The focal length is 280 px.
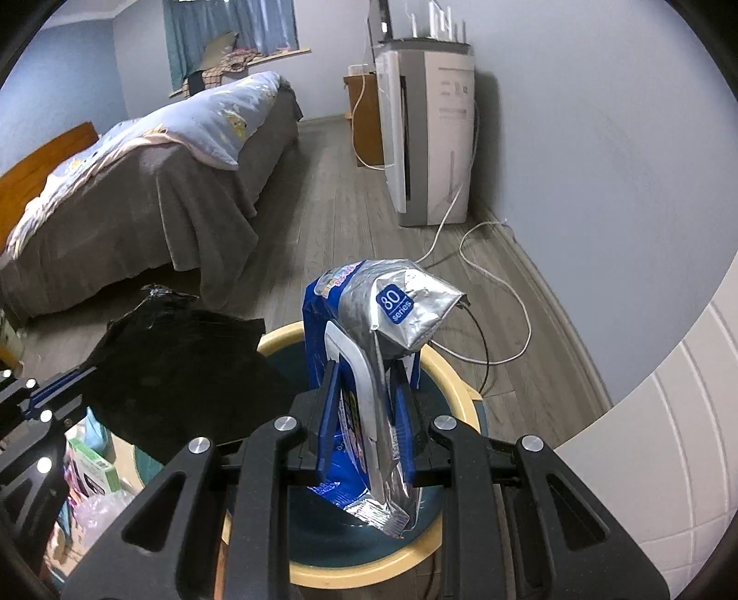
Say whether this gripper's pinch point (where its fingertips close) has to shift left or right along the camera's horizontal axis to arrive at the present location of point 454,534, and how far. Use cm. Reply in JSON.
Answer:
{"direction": "right", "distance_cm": 1.7}

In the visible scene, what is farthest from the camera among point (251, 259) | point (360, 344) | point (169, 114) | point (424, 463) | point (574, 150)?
point (251, 259)

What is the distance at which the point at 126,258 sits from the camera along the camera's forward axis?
2.042ft

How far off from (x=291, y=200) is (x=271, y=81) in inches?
33.61

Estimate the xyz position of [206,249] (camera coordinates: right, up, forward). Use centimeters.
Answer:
(-40.4, 13.5, 63.5)

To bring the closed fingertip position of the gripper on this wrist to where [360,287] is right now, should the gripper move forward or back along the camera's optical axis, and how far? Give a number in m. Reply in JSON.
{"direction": "back", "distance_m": 0.018}

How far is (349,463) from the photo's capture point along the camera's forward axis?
0.530 feet

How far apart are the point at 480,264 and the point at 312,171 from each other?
1072 mm

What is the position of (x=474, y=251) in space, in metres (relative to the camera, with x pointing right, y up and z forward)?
(0.323, 0.148, 0.785)

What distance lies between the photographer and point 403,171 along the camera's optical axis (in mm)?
774

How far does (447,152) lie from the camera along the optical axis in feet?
2.375

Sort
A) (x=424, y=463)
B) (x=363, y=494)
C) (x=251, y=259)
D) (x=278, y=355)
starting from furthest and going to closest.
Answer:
(x=251, y=259) → (x=278, y=355) → (x=363, y=494) → (x=424, y=463)

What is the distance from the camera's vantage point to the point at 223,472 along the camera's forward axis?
0.205 ft

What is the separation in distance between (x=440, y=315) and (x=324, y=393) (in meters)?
0.050

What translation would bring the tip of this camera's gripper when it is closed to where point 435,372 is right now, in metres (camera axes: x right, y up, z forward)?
(0.063, -0.027, 0.119)

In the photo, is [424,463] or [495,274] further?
[495,274]

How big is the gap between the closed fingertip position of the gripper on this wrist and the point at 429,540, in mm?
141

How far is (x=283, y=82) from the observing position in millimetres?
1416

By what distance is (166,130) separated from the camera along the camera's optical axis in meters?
0.470

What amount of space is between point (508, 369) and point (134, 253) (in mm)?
1010

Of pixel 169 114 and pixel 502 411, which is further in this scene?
pixel 169 114

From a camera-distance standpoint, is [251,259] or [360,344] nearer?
[360,344]

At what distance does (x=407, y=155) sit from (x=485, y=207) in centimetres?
30.4

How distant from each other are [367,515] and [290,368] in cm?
19.8

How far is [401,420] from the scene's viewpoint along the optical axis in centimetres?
8.4

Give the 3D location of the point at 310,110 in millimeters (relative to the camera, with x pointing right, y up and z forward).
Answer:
(-578, 2021, 2465)

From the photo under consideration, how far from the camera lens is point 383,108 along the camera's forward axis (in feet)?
2.606
